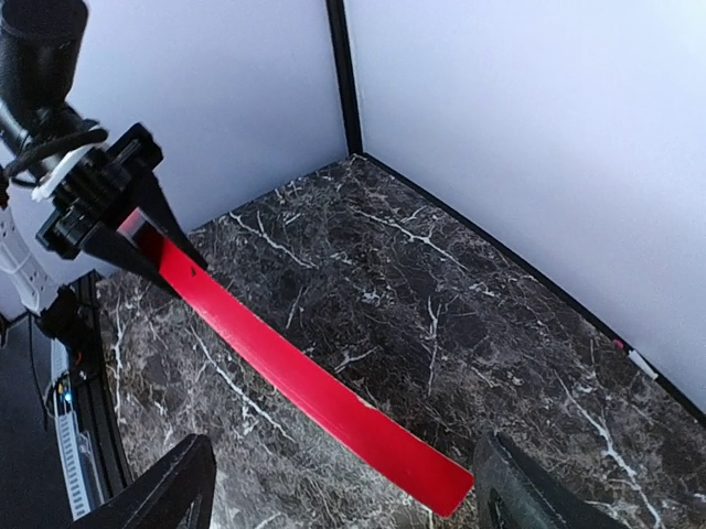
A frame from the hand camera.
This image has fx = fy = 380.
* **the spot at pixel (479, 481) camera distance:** 9 centimetres.
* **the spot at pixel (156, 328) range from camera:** 61 centimetres.
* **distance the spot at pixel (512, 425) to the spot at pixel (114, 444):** 57 centimetres.
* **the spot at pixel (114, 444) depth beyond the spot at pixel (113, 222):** 22 centimetres.
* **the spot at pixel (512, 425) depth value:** 43 centimetres.
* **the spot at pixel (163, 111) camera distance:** 66 centimetres.
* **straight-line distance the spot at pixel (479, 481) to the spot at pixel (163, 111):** 79 centimetres.
